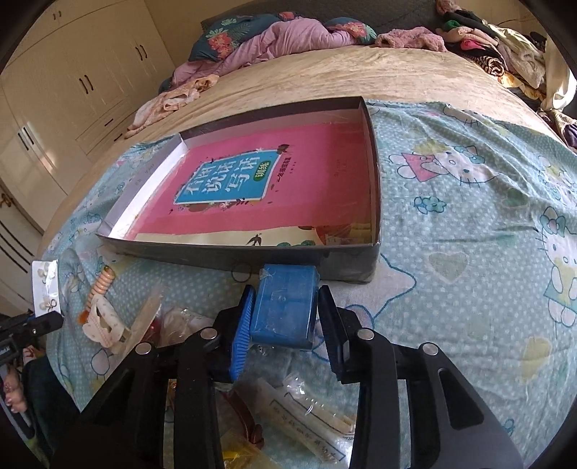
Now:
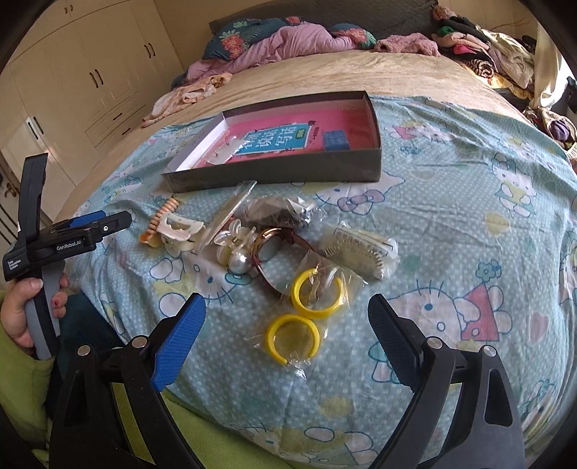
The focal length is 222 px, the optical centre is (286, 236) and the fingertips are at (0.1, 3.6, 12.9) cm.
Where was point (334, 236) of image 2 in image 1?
[270, 410]
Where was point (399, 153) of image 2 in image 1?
[411, 212]
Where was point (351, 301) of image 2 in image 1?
out of view
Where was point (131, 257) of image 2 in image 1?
[78, 334]
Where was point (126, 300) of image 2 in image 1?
[79, 383]
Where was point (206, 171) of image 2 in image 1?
[132, 245]
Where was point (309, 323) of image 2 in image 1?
out of view
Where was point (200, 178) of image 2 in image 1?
[130, 249]
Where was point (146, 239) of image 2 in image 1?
[84, 322]
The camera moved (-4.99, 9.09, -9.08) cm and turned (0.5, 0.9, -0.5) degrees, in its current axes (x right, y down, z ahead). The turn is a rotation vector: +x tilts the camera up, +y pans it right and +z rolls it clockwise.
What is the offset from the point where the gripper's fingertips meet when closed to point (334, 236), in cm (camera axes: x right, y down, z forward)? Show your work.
In image 1: (270, 410)
Lens distortion: too large to triangulate
Depth by eye ≈ 17.9 cm
Right of the camera = (x − centre x) × depth / focal length = (334 − 286) × 17.9 / 222 = 3.9 cm
Down from the camera = (y − centre y) × depth / focal length = (236 − 236) × 17.9 / 222 = 0.0 cm
Offset = (right, down, depth) − fingertips = (3.9, 0.0, 17.9) − (0.1, 3.6, 12.9) = (3.8, -3.6, 5.0) cm
Would the fingertips close on that exact spot? no
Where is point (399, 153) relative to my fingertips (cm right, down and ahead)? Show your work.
In image 1: (411, 212)
Lens distortion: too large to triangulate
Depth by eye ≈ 24.3 cm
Right of the camera ≈ 14.4 cm
Down from the camera ≈ -10.7 cm
Offset = (right, down, depth) − fingertips = (14.4, -10.7, 24.3) − (0.1, 3.6, 12.9) = (14.3, -14.3, 11.4) cm
Would the fingertips close on that exact spot? no
